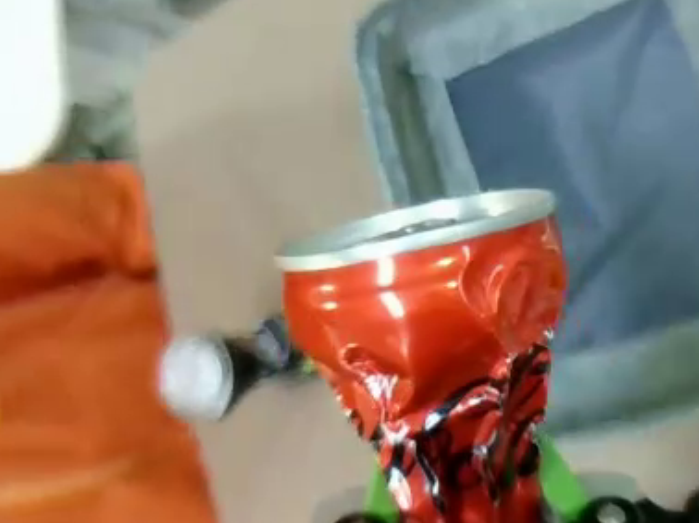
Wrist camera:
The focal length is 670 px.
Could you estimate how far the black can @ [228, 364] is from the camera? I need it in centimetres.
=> 41.4 centimetres.
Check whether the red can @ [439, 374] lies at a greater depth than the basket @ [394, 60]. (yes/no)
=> No.
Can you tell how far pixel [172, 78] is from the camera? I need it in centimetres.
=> 61.5 centimetres.
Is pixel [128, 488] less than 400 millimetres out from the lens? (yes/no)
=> No.
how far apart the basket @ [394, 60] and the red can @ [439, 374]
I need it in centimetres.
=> 36.3 centimetres.
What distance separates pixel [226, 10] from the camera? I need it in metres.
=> 0.580 metres.
